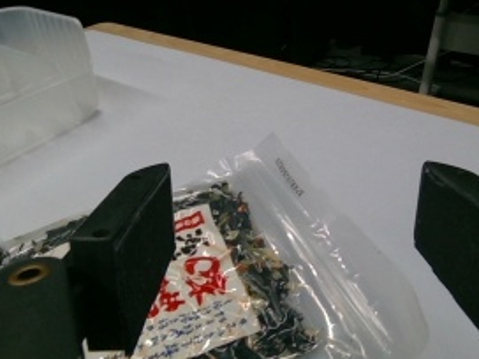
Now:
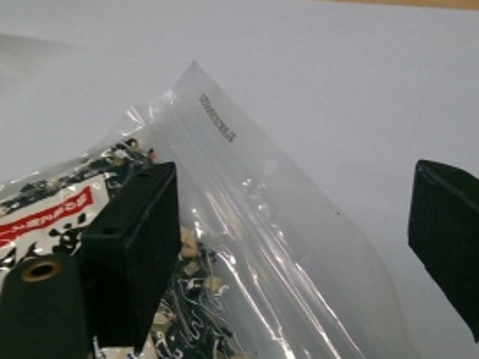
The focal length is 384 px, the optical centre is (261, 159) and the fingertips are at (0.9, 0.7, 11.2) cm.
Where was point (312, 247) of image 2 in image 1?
[361, 271]
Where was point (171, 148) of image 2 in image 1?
[254, 194]
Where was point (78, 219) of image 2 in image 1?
[195, 232]
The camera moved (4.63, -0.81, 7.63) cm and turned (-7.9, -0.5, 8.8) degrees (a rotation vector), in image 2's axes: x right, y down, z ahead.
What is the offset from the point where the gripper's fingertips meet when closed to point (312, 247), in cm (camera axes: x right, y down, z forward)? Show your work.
Match in image 1: (361, 271)
Lens distortion: small
Without the rotation = (361, 271) rotated by (7.9, 0.5, -8.8) degrees = (373, 200)
Parallax in x = 373 - 312 = 61 px
Pixels from centre = 373 - 261 = 112 px
Depth = (focal length · move right - pixels from centre · move ahead) / parallax = (384 · 4.63 - 112 · 7.63) / 61 = (1777.92 - 854.56) / 61 = 923.36 / 61 = 15.1 cm
Right of the camera = (x - centre x) · depth / focal length = (312 - 261) · 15.1 / 384 = 2.0 cm
Down from the camera = (y - centre y) · depth / focal length = (247 - 159) · 15.1 / 384 = 3.5 cm
Offset = (right, down, depth) - fingertips = (2.0, 3.5, 15.1) - (0.9, 0.7, 11.2) = (1.1, 2.8, 3.9) cm
Is that point where the fingertips would close? no
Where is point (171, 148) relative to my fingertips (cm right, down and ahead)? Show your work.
Match in image 1: (254, 194)
Lens distortion: small
Without the rotation = (254, 194) rotated by (7.9, 0.5, -8.8) degrees = (259, 142)
Parallax in x = 259 - 171 = 88 px
Pixels from centre = 259 - 261 = -2 px
Depth = (focal length · move right - pixels from centre · move ahead) / parallax = (384 · 4.63 - (-2) · 7.63) / 88 = (1777.92 - (-15.26)) / 88 = 1793.18 / 88 = 20.4 cm
Right of the camera = (x - centre x) · depth / focal length = (171 - 261) · 20.4 / 384 = -4.8 cm
Down from the camera = (y - centre y) · depth / focal length = (148 - 159) · 20.4 / 384 = -0.6 cm
Offset = (right, down, depth) - fingertips = (-4.8, -0.6, 20.4) - (0.9, 0.7, 11.2) = (-5.7, -1.3, 9.2) cm
Is that point where the fingertips would close? no
